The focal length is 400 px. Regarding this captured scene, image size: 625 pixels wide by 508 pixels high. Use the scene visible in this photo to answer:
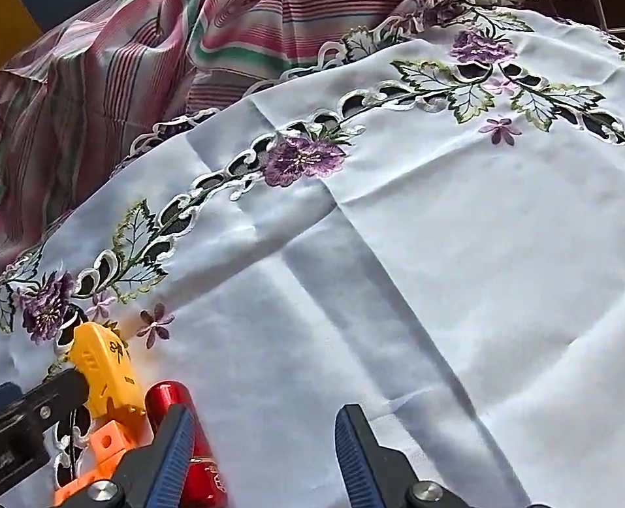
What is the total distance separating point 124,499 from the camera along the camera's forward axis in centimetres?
6.5

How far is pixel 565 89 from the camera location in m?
0.26

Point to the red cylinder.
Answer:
(198, 461)

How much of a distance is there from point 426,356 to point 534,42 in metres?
0.32

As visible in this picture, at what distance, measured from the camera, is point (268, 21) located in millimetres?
338

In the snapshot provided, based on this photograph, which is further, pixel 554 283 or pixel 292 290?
pixel 292 290

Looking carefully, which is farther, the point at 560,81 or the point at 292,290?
the point at 560,81

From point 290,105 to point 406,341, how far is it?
8.58 inches

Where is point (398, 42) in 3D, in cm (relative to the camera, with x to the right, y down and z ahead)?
(8.6, -20.2, 33.8)

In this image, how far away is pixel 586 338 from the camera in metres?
0.16

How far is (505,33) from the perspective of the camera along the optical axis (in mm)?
319

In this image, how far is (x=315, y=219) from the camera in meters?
0.24

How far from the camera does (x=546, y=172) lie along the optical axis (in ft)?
0.72

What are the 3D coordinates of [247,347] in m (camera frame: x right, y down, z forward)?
(-0.035, 0.050, 0.209)

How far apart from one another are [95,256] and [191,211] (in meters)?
0.09

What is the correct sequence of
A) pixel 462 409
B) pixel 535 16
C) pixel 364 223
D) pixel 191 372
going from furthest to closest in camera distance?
pixel 535 16, pixel 364 223, pixel 191 372, pixel 462 409

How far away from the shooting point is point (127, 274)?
0.884 feet

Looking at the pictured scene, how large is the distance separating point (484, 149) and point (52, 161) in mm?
487
